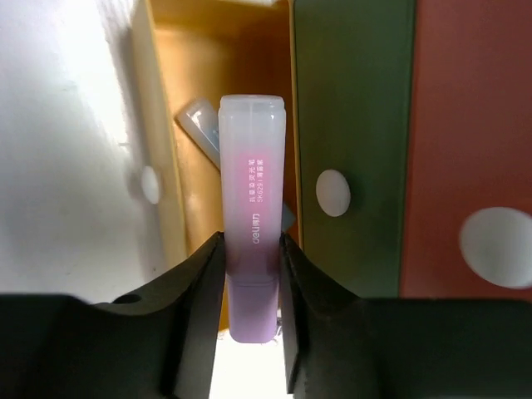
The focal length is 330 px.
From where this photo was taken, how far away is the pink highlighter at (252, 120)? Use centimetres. Looks like 11.3 cm.
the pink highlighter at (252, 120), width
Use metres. My estimate is 0.023 m.
